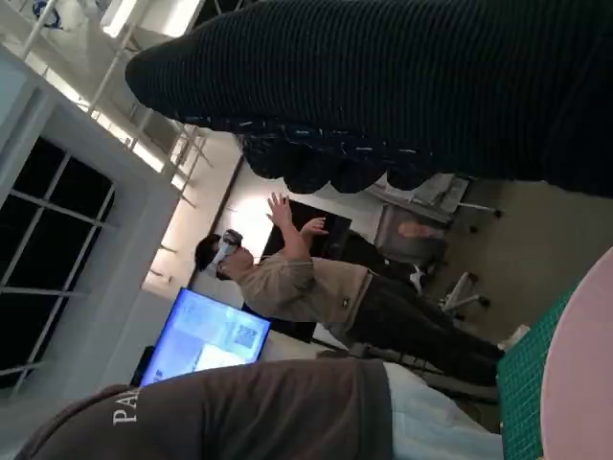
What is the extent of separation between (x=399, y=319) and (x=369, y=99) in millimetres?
1426

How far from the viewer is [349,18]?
85 mm

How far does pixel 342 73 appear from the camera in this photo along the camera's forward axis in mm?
85

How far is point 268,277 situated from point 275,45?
1.387 metres

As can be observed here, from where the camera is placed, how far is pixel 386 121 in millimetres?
85

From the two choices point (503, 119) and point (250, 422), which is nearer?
point (503, 119)

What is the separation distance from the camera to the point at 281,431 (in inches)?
22.24

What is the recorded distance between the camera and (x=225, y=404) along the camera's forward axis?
569 mm

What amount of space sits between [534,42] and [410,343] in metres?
1.483

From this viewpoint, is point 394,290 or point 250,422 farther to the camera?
point 394,290

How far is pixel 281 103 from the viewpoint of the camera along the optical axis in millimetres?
93

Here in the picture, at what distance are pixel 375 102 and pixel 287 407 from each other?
59.1 cm

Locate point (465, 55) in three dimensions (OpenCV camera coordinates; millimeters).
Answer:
(31, -34, 74)

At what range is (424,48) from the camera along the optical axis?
7.7 cm

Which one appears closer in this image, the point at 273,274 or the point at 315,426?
the point at 315,426

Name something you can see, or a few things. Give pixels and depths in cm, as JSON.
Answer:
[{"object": "person", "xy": [316, 287], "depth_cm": 144.2}, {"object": "glove", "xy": [402, 86], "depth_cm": 8.1}]

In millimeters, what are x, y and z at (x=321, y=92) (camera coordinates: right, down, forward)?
(4, -31, 88)

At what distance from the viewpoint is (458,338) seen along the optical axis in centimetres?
144.0
